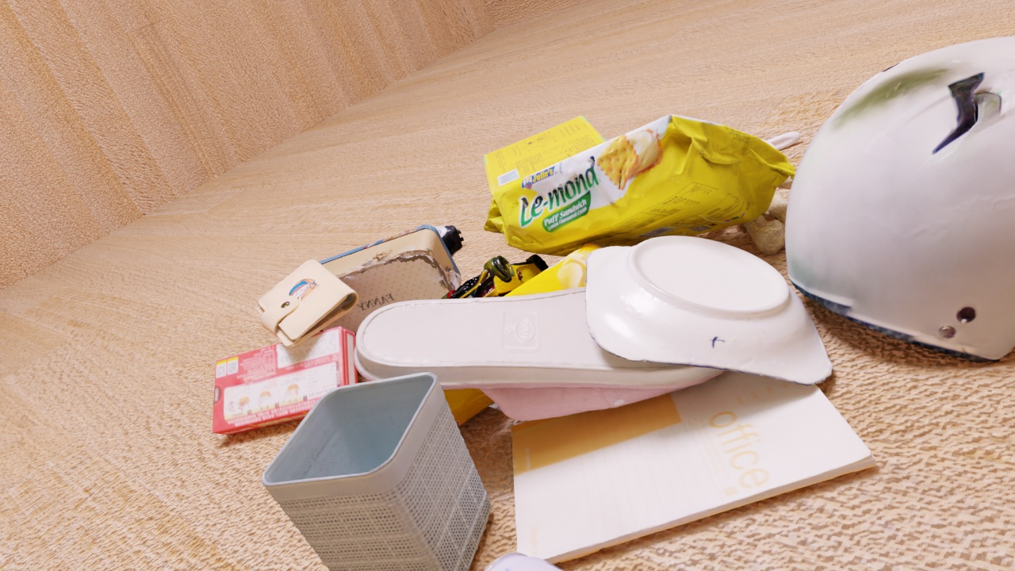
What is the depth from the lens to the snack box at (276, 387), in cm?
70.5
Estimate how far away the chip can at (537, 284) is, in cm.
60.5
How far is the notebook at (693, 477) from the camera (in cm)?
46.9
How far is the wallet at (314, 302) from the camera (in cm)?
73.0
